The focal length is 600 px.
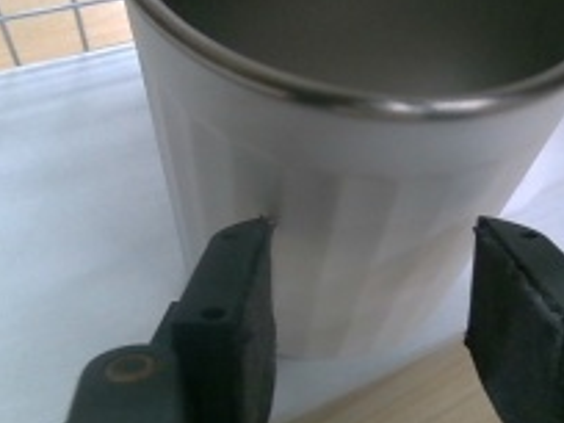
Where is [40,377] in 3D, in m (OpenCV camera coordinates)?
(-0.063, 0.043, 0.158)

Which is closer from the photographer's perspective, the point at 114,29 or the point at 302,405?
the point at 302,405

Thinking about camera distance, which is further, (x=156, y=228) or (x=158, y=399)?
(x=156, y=228)

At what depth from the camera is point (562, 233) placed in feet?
0.633

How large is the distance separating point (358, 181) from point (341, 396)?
0.351 ft

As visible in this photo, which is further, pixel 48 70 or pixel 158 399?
pixel 48 70

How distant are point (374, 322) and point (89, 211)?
0.096 m

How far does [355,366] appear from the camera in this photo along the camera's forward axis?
0.166 meters

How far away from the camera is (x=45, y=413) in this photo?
15.3 cm

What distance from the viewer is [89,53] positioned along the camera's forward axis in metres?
0.228

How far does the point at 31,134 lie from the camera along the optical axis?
20.4 cm

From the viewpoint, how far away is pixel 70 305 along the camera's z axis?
0.558 ft

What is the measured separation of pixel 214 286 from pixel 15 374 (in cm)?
10.5

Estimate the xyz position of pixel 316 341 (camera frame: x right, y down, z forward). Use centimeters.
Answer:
(0.9, 3.4, 15.4)

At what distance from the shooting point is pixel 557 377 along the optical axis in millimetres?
71

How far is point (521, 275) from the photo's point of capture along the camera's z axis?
0.268 feet

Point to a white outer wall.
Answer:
[366,147]

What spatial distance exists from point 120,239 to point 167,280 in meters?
0.021
